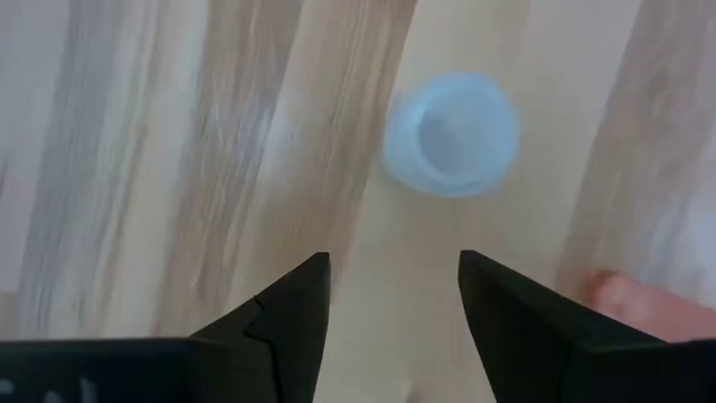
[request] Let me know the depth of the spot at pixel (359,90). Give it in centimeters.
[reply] 14.5 centimeters
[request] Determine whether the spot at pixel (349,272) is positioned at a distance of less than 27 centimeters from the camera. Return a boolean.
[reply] true
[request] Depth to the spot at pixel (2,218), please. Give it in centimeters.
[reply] 14.8 centimeters
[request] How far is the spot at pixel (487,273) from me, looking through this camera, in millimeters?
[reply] 88 millimeters
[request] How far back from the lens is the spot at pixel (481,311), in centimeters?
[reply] 9.0 centimeters
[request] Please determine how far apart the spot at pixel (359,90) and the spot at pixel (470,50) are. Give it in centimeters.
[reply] 4.7 centimeters
